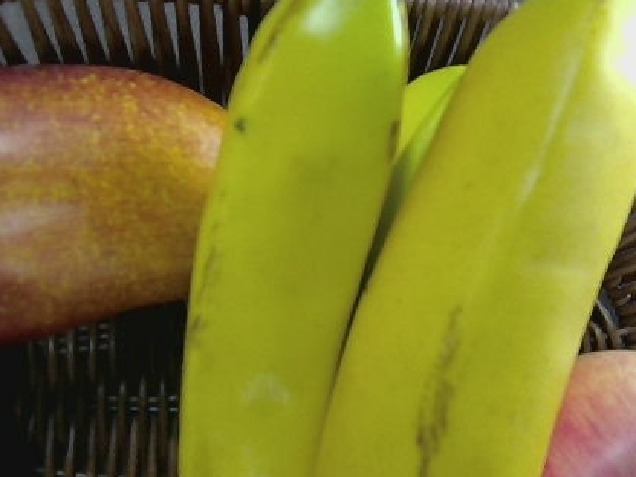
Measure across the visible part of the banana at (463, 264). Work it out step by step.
Real span ~ 4.0 cm
Edges: (385, 240), (592, 304)
Span in the image = sqrt((592 - 385)**2 + (304 - 240)**2) = 217 px
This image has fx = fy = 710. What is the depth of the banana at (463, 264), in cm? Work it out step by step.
Distance = focal length * real span / span in the image = 710 * 4.0 / 217 = 13.1 cm
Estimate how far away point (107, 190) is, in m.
0.15
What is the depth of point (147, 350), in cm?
20.8
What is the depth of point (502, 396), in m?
0.12
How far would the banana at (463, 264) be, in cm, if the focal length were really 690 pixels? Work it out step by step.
Distance = focal length * real span / span in the image = 690 * 4.0 / 217 = 12.7 cm
